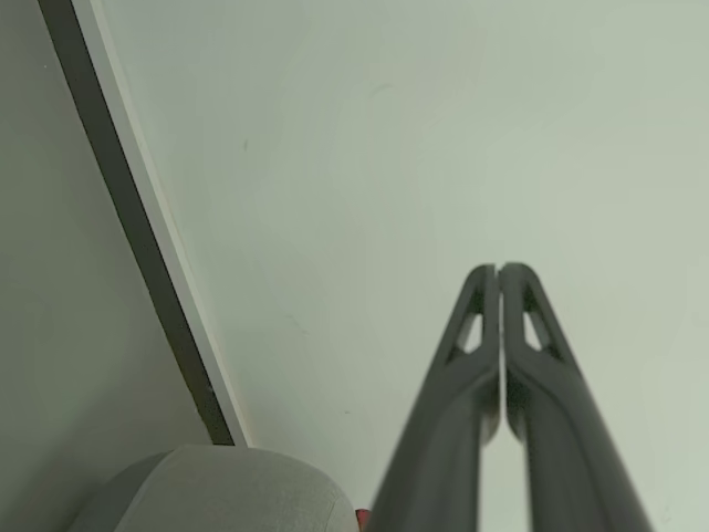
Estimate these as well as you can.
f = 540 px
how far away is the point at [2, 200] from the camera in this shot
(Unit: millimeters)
648 mm
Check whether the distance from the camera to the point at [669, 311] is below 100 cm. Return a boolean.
true
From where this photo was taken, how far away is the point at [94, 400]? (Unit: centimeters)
79.0 cm
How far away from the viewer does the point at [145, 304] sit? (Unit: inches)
34.7 in
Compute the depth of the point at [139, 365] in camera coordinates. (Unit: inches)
34.5 in
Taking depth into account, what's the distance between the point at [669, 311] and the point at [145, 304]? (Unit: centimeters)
76.7 cm
